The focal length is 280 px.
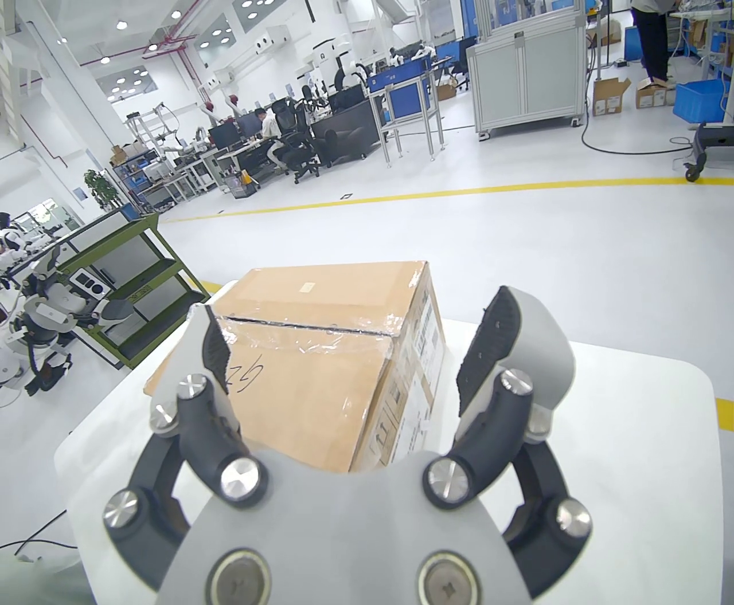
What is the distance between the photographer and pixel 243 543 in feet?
0.16

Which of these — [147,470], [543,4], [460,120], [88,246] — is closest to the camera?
[147,470]

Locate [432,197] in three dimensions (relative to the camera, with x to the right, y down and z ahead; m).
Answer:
(0.572, -0.710, 2.098)

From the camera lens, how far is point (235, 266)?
7.765ft

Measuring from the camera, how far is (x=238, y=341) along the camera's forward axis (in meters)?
0.34

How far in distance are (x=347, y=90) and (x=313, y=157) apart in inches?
37.41

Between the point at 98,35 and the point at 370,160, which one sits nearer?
the point at 370,160

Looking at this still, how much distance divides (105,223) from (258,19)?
6.37 meters

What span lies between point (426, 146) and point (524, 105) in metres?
1.05

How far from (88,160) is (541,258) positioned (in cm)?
731.7

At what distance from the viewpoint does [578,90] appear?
1.95m

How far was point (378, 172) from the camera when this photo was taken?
9.707 feet

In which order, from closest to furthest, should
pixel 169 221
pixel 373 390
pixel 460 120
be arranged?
pixel 373 390
pixel 460 120
pixel 169 221

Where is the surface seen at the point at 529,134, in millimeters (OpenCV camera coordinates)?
(1567, -1413, 2384)

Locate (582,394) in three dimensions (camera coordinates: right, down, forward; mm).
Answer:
(264, 124, 303)

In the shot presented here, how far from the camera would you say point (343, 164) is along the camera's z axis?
3712 mm

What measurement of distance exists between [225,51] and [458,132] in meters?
5.87

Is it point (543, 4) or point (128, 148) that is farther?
point (128, 148)

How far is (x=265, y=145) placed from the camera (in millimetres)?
4457

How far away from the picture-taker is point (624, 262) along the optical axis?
1.11 metres

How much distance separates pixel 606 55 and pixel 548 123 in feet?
8.23

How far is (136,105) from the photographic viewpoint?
205.33 inches

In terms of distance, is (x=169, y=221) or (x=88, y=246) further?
(x=169, y=221)
